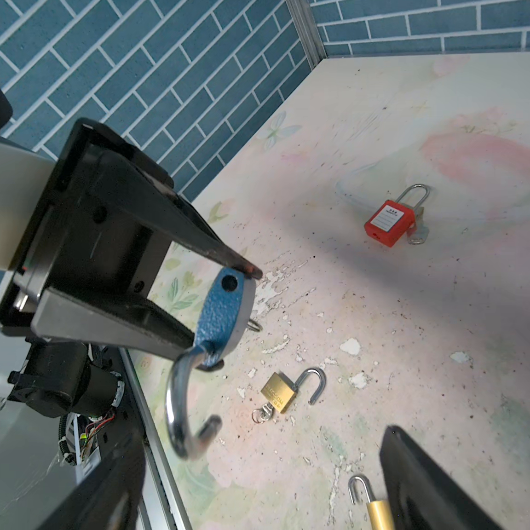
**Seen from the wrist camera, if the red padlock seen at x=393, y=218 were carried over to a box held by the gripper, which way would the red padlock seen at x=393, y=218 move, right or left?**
Left.

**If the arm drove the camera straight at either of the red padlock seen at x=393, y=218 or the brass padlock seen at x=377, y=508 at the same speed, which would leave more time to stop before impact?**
The red padlock.

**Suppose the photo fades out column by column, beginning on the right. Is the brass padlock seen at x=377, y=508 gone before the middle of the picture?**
Yes.

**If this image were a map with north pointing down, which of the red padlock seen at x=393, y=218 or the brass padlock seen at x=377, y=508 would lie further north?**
The brass padlock.

